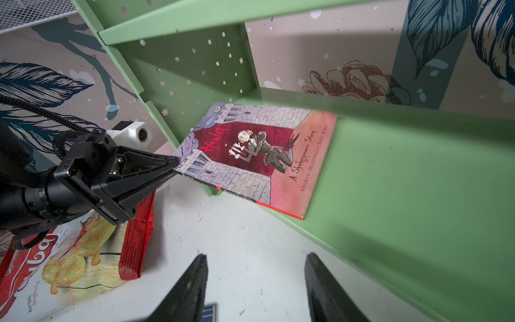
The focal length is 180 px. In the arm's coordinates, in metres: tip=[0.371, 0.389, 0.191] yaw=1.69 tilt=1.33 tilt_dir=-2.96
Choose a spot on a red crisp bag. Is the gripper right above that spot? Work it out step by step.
Red crisp bag: pixel (88, 255)
Going straight down, the gripper lands at: (273, 291)
Offset right in the picture: about -0.297 m
Offset up in the picture: about 0.078 m
Picture right, in the arm's axes = (cos(yaw), sin(yaw)) = (cos(1.69), sin(1.69)) = (-0.119, 0.993)
Picture up, in the arm's axes = (-sin(yaw), cos(yaw)) = (-0.993, -0.119)
Move = offset right * picture right + offset up * picture up = -0.297 * (-0.119, 0.993) + 0.078 * (-0.993, -0.119) = (-0.042, -0.304) m
New position = tip + move = (0.371, 0.389) + (-0.042, -0.304) = (0.329, 0.085) m
Distance to move = sqrt((-0.042)^2 + (-0.304)^2) = 0.307 m
Lined up (within 0.02 m)? 0.307 >= 0.02, so no
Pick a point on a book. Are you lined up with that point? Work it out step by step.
Book: pixel (254, 150)
Going straight down, the gripper lands at: (273, 291)
Offset right in the picture: about -0.012 m
Offset up in the picture: about 0.133 m
Picture right, in the arm's axes = (cos(yaw), sin(yaw)) = (cos(1.69), sin(1.69)) = (-0.119, 0.993)
Picture up, in the arm's axes = (-sin(yaw), cos(yaw)) = (-0.993, -0.119)
Move = offset right * picture right + offset up * picture up = -0.012 * (-0.119, 0.993) + 0.133 * (-0.993, -0.119) = (-0.131, -0.028) m
New position = tip + move = (0.371, 0.389) + (-0.131, -0.028) = (0.240, 0.361) m
Distance to move = sqrt((-0.131)^2 + (-0.028)^2) = 0.134 m
Lined up (within 0.02 m)? 0.134 >= 0.02, so no
